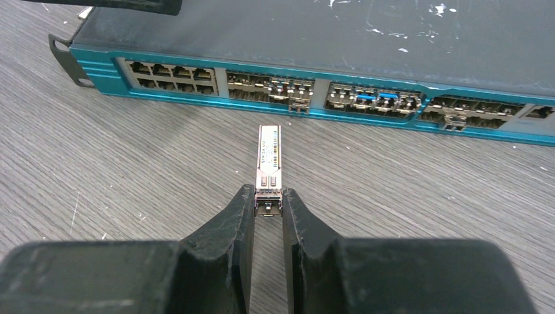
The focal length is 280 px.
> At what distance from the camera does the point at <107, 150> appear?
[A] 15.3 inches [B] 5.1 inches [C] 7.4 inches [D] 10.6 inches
C
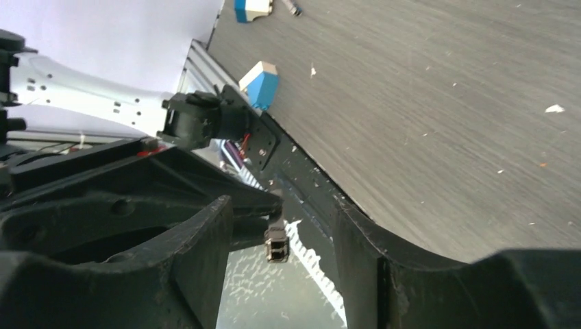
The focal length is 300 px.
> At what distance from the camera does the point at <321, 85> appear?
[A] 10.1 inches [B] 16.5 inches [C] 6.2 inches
B
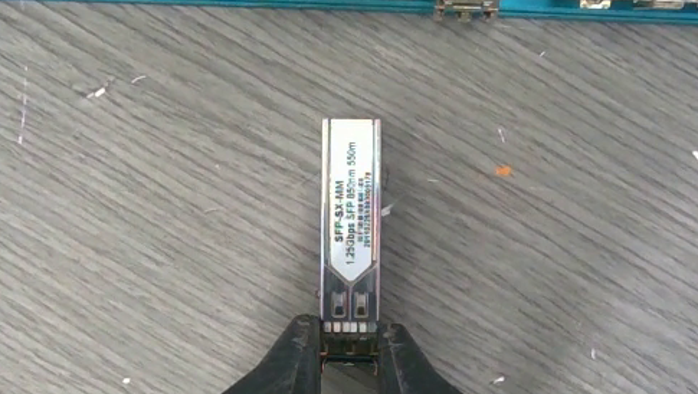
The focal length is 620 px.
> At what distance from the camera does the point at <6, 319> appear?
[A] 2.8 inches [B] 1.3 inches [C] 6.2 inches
C
